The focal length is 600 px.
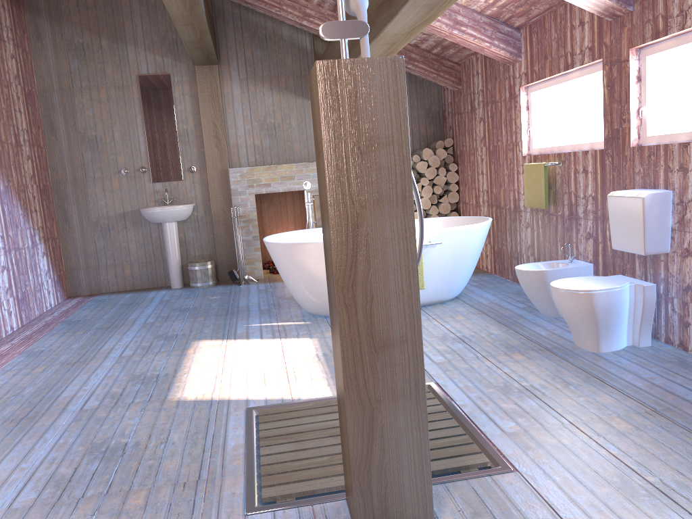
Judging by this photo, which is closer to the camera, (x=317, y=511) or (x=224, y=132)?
(x=317, y=511)

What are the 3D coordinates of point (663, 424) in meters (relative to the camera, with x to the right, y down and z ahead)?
(1.34, 0.69, 2.53)

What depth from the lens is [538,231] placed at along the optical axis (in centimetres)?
505

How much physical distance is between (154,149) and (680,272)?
548 centimetres

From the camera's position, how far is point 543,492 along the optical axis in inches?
82.4

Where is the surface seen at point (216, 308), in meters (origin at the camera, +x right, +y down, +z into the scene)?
(-1.20, 0.46, 5.58)

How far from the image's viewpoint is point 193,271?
22.0 feet

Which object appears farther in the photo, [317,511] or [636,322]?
[636,322]

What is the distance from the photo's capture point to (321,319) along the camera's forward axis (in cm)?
481

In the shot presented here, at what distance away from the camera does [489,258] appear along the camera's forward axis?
6245mm

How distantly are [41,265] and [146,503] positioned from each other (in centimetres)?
468

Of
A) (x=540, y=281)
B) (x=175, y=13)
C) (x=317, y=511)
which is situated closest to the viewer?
(x=317, y=511)

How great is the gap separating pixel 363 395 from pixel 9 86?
560cm

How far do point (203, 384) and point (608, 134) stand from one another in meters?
3.01

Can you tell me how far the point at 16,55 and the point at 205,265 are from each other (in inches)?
112

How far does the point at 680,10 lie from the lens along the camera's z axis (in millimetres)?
3158

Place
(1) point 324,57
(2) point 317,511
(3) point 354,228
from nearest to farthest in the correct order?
(3) point 354,228 < (2) point 317,511 < (1) point 324,57

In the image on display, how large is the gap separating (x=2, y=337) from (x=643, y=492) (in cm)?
501

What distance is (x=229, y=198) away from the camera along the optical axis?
6.95 meters

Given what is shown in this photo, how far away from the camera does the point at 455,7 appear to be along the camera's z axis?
491 centimetres

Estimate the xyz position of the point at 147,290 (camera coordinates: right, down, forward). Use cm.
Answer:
(-228, 35, 688)

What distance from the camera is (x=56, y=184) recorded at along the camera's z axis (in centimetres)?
672

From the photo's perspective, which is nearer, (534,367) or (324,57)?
(534,367)
